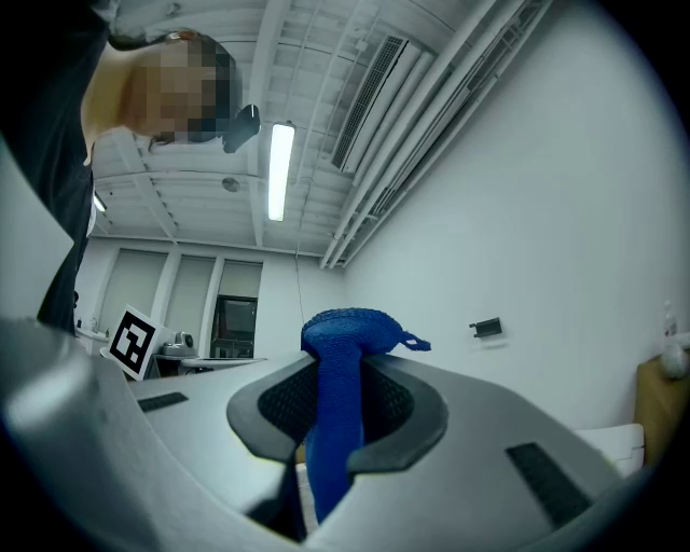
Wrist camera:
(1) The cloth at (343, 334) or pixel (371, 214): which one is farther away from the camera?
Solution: Pixel (371, 214).
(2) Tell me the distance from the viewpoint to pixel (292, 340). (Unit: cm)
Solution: 234.5 centimeters.
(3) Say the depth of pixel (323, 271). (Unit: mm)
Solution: 3101 millimeters.
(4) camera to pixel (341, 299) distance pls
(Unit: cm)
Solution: 295.3 centimeters.
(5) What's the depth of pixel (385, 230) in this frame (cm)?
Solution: 203.5 centimeters.
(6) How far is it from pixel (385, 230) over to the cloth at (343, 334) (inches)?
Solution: 82.7 inches.
